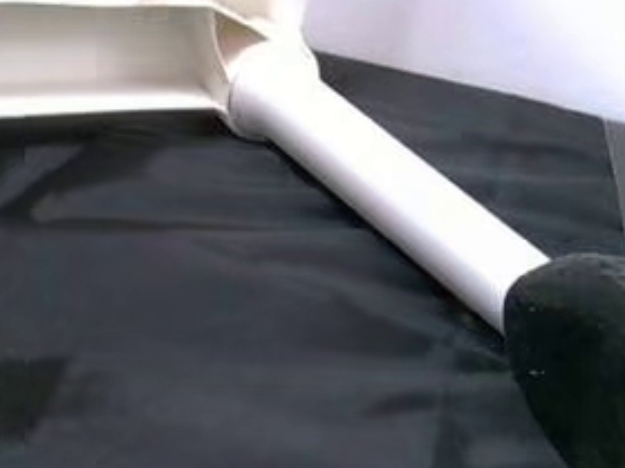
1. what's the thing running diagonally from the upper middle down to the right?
It's a smooth white cylindrical rod, like a furniture leg.
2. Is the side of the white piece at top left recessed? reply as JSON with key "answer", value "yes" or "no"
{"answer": "yes"}
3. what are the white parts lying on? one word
Fabric
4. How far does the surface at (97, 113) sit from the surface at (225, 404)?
20.8 cm
